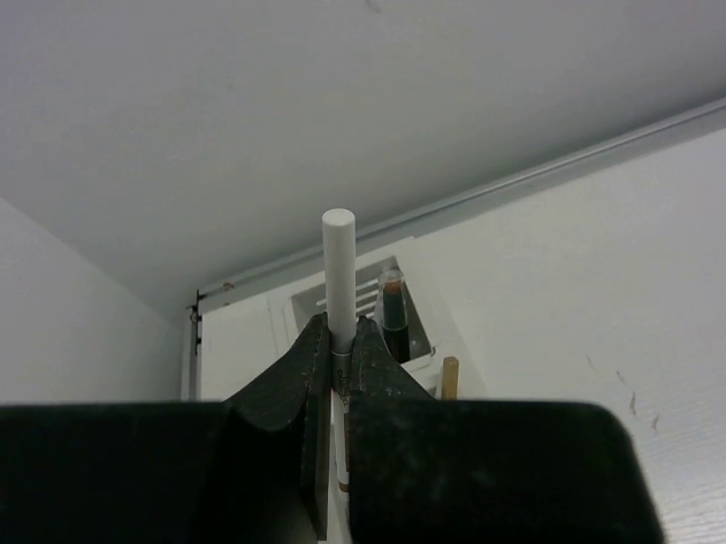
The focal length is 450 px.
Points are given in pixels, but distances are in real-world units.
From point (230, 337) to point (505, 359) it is 0.270 meters.
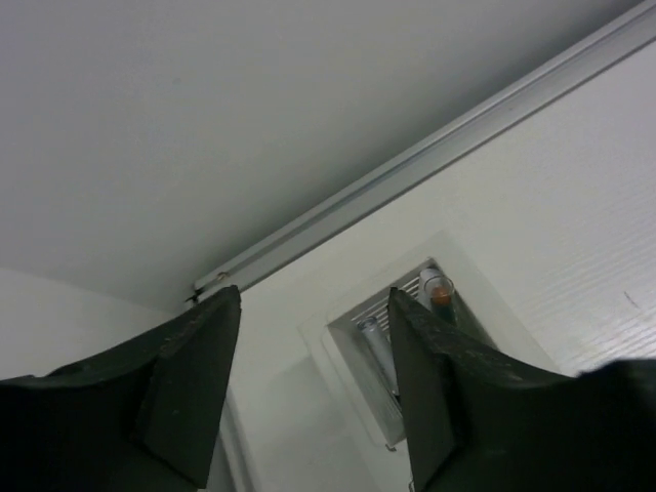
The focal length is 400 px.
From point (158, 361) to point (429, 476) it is 0.062 meters.
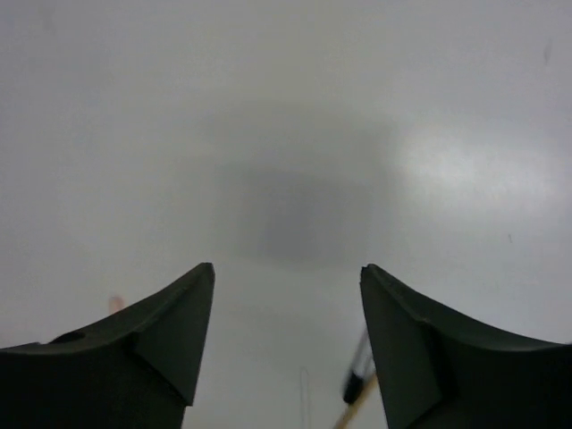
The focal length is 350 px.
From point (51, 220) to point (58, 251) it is 0.037 meters.
